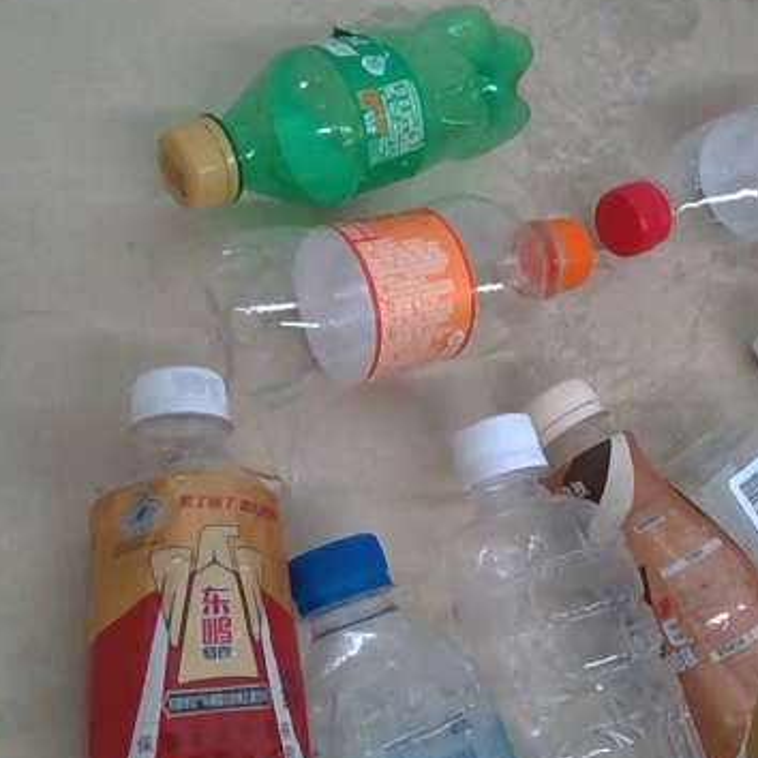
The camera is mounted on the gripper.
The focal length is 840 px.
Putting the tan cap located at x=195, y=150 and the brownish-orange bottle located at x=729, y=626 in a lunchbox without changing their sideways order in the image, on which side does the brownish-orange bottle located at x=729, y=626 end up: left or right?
Right.
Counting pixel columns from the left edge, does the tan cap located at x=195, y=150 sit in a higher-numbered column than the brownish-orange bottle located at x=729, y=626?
No.
